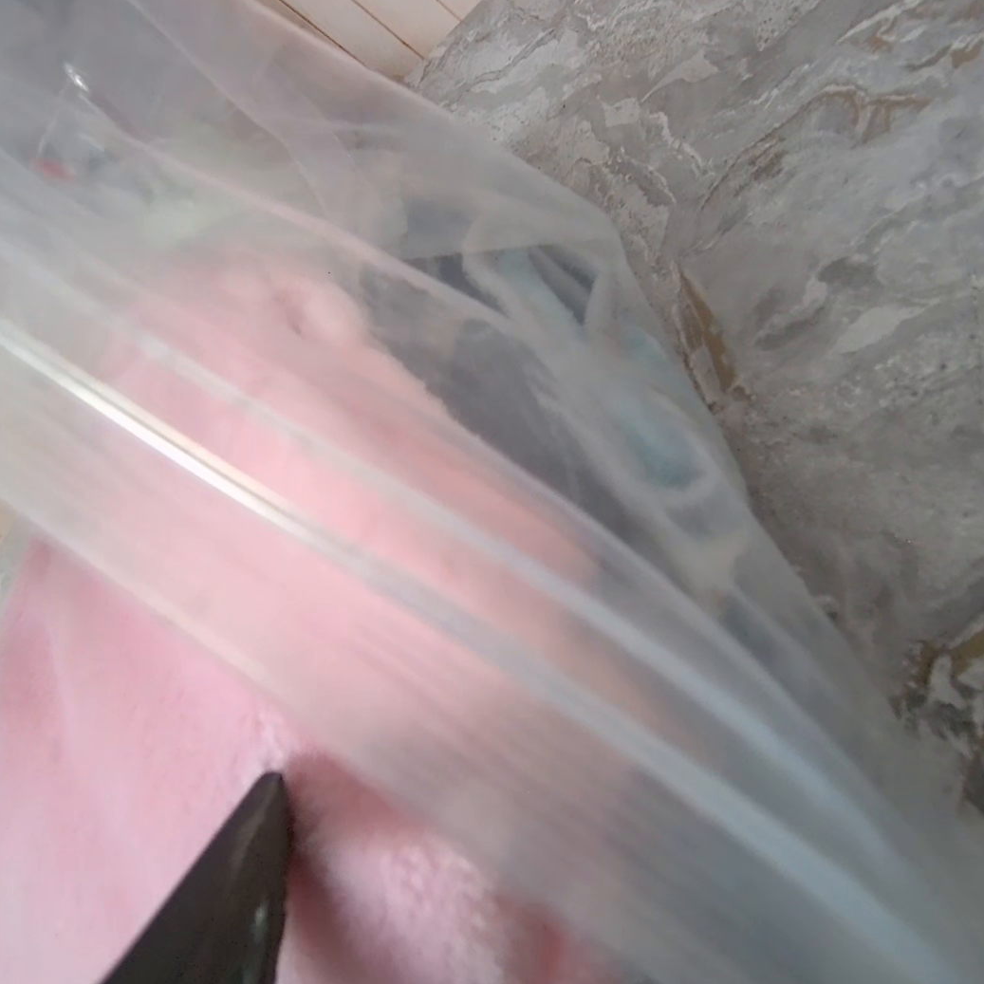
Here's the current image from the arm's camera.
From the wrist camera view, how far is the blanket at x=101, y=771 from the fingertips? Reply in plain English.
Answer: Roughly 7.4 cm.
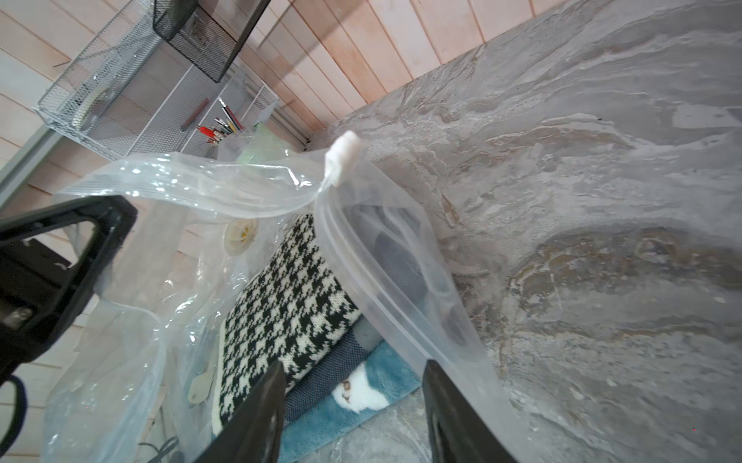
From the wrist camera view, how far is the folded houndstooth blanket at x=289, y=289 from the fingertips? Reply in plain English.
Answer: Roughly 21.6 cm.
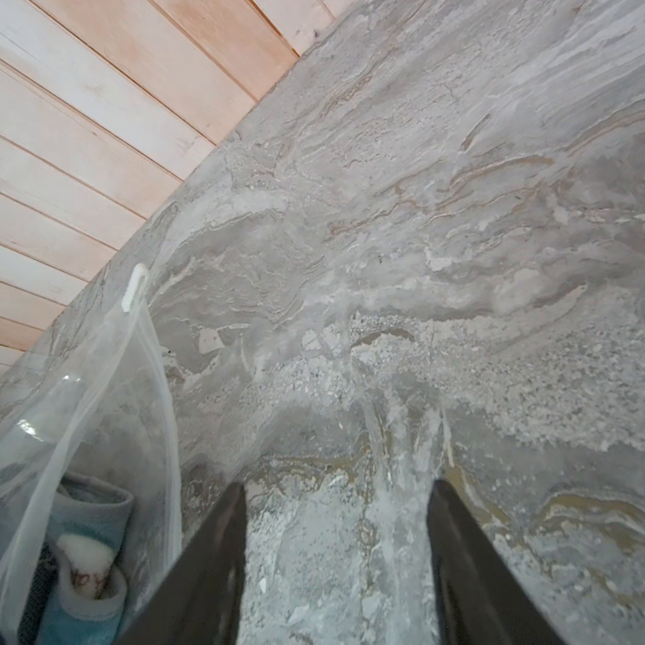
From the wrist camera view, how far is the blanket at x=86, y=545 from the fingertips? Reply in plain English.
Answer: Roughly 26.8 cm.
